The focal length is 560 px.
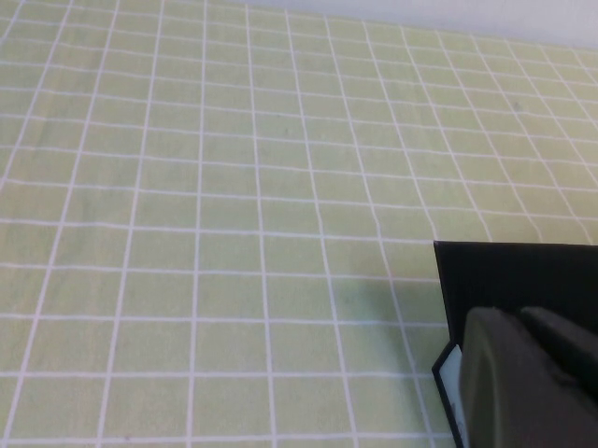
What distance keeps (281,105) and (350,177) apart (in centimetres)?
11.6

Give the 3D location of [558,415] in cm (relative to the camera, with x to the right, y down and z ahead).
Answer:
(3.4, 2.4, 7.5)

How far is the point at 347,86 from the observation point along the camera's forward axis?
23.46 inches

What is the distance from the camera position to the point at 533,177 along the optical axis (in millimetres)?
533

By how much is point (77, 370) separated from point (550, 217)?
39.8cm

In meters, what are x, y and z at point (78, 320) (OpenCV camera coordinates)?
(-0.137, 0.056, 0.360)

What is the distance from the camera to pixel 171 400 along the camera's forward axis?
13.11 inches

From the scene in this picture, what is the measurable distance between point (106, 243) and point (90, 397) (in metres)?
0.118

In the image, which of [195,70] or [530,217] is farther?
[195,70]

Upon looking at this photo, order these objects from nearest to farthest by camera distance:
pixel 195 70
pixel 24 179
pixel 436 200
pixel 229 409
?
pixel 229 409 → pixel 24 179 → pixel 436 200 → pixel 195 70

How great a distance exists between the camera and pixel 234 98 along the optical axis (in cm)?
55.1

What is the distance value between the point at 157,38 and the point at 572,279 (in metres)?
0.468

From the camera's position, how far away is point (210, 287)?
393 millimetres

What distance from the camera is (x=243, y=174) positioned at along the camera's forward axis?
0.478 metres

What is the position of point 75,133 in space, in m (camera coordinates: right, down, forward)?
(-0.186, -0.083, 0.479)

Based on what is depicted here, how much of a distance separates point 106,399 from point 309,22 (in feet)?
1.671

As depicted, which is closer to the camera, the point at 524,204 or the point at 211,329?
the point at 211,329

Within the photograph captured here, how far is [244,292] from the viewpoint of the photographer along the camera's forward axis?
39.4 centimetres

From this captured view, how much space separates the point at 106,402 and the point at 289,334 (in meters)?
0.119

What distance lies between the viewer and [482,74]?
2.141 feet

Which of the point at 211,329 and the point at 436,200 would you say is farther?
the point at 436,200

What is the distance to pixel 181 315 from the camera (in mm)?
374

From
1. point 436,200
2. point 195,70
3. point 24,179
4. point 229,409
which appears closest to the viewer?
point 229,409
